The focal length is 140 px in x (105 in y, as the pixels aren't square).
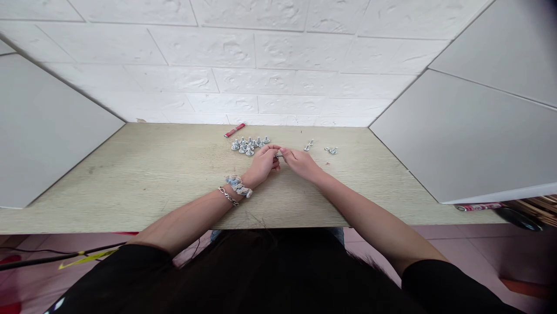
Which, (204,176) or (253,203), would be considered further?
(204,176)

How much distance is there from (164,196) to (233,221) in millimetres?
171

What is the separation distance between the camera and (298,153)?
0.297 metres

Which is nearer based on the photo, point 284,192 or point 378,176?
point 284,192

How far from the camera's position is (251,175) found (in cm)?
27.3

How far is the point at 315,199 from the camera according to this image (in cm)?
30.1

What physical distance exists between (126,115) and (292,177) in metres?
0.606

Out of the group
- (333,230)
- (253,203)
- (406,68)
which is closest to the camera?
(253,203)

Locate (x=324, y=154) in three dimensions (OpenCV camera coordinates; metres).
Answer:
(0.150, -0.012, 0.407)

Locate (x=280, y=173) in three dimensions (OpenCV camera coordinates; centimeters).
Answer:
(1.9, 5.1, 35.5)

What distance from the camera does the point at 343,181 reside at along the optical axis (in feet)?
1.119

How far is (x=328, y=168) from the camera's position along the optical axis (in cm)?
37.0

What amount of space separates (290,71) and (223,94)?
195 mm

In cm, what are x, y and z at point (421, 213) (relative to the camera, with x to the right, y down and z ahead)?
(31.7, 15.6, 29.6)

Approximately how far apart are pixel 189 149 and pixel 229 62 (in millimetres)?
302

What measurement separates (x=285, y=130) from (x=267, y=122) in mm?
75

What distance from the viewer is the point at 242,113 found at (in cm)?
45.5

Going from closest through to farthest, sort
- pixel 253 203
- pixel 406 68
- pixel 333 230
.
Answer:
pixel 253 203 < pixel 406 68 < pixel 333 230

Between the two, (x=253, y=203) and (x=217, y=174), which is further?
(x=217, y=174)

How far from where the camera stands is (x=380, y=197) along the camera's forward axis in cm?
31.5

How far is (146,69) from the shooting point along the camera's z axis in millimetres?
325

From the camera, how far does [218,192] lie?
9.85 inches

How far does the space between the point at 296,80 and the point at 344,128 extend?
290 mm
